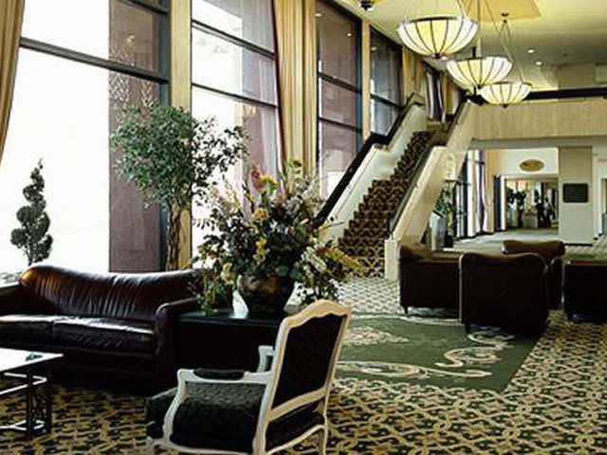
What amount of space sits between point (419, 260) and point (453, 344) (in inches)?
76.4

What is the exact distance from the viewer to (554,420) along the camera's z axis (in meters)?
4.90

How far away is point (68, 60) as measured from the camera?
914cm

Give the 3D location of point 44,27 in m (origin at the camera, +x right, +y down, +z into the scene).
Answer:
(-3.01, -2.32, 8.75)

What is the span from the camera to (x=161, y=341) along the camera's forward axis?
208 inches

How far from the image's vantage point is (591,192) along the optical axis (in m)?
21.7

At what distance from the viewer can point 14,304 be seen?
656 centimetres

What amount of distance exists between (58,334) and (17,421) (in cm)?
95

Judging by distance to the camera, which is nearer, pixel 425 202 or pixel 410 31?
pixel 410 31

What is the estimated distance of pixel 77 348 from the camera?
5689mm

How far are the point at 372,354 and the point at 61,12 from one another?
220 inches

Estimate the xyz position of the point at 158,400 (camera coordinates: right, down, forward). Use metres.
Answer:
(-0.71, 0.85, 3.72)

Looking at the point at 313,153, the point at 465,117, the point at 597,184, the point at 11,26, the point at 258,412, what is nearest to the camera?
the point at 258,412

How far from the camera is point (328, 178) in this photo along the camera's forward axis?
16105 mm

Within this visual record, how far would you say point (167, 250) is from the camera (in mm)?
10559

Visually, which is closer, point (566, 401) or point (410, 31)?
point (566, 401)

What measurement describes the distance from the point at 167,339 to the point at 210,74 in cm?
730

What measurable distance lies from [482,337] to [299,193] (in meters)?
4.02

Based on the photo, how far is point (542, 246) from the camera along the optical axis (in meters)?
10.8

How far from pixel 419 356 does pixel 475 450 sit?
2662 millimetres

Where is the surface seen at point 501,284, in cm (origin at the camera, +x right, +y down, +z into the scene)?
(211, 61, 799)

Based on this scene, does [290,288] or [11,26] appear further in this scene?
[11,26]

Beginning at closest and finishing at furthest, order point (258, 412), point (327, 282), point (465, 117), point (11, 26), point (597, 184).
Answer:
point (258, 412)
point (327, 282)
point (11, 26)
point (465, 117)
point (597, 184)
